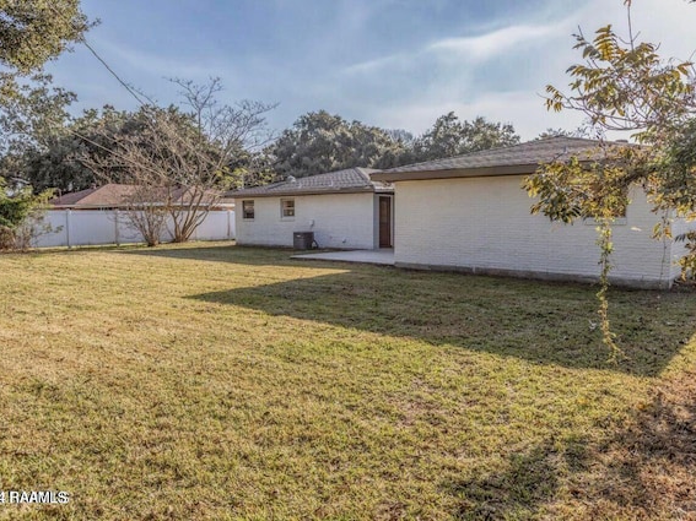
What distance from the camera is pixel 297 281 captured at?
1042 centimetres

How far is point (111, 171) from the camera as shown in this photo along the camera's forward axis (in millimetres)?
29426

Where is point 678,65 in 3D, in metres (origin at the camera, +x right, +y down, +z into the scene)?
(2.18, -1.29, 3.37)

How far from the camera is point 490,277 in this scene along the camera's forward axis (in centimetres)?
1088

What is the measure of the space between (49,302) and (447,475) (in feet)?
24.5

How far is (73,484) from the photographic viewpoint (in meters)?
2.87

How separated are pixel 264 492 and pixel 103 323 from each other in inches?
189

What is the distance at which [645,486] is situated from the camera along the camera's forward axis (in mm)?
2820

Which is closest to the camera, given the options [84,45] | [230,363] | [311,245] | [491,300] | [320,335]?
[230,363]

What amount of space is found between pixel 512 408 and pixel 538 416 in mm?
199

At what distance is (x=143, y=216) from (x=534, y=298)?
1674cm

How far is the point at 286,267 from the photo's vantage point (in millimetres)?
12927

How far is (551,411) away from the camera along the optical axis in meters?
3.82

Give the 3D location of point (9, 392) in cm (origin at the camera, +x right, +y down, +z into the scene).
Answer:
(-277, 108, 422)

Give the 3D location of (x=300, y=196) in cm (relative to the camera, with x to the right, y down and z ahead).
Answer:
(-181, -241, 1941)

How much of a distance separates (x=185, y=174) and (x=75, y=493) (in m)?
19.4

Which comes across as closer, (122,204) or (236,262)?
(236,262)

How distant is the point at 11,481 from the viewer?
9.53ft

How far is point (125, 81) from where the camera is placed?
15047 mm

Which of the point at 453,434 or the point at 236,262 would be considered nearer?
the point at 453,434

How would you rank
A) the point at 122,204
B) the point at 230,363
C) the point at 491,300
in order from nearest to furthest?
1. the point at 230,363
2. the point at 491,300
3. the point at 122,204

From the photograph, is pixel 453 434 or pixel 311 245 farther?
pixel 311 245

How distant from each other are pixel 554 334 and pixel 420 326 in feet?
5.24
